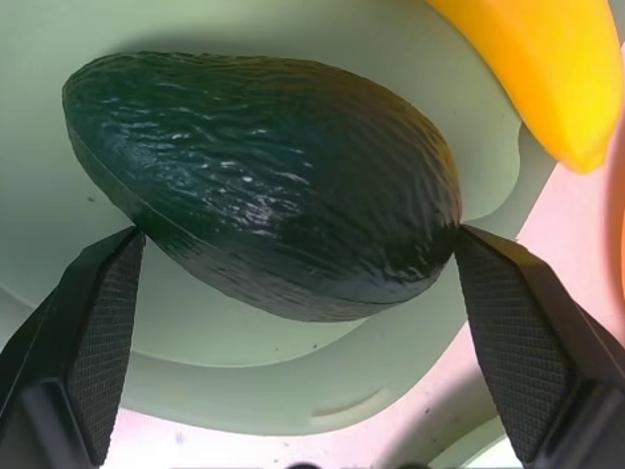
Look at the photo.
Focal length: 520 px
Operator: How much length does the avocado have? A rough figure will do.
Robot: 9 cm
Operator: Does the avocado have a width larger than 3 cm? True or false?
Robot: True
